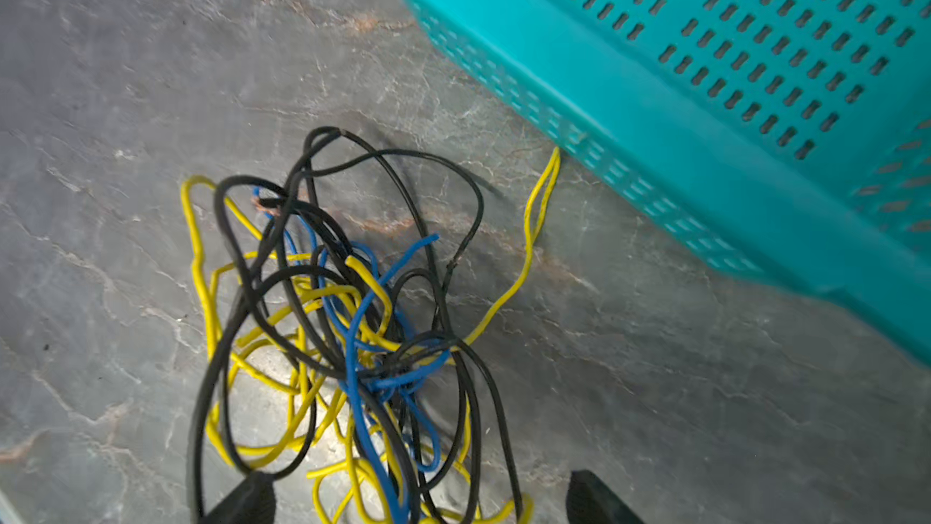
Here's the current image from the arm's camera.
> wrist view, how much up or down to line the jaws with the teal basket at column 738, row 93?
Up by 8.6 centimeters
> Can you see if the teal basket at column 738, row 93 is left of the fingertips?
No
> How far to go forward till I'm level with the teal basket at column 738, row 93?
12.4 centimeters
